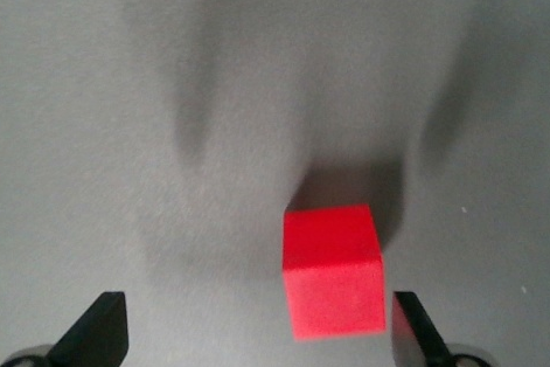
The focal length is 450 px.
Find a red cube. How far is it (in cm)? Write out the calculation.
Location: (332, 261)
Edges: (327, 209), (338, 334)
Apparent size = √((338 - 327)² + (334 - 209)²) = 125 px
Real size ≈ 4.7 cm
Distance from the camera = focal length × real size / apparent size = 450 × 4.7 / 125 = 16.9 cm
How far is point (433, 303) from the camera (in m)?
0.21
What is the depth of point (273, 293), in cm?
20.8
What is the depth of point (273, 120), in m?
0.17
